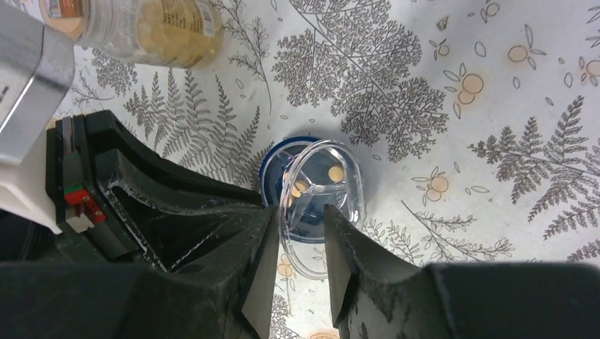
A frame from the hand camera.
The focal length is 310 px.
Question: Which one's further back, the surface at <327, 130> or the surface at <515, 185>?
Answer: surface at <327, 130>

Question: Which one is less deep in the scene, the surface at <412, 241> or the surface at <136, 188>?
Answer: surface at <136, 188>

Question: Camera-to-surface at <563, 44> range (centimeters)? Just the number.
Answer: 14.9

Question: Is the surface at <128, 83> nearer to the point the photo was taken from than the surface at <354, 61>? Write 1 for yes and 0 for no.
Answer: 0

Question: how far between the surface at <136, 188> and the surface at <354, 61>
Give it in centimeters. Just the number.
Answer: 14.2

